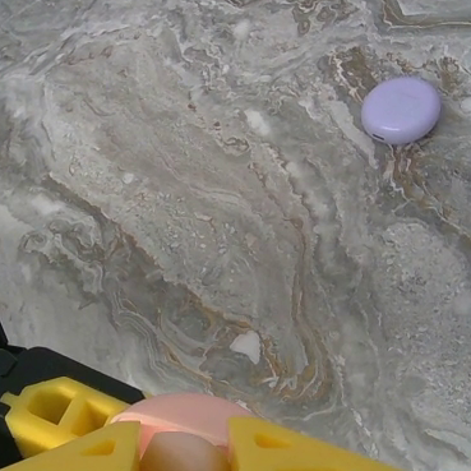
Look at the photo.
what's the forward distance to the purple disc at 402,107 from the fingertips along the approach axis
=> 269 mm.
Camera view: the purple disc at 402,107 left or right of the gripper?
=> Right.
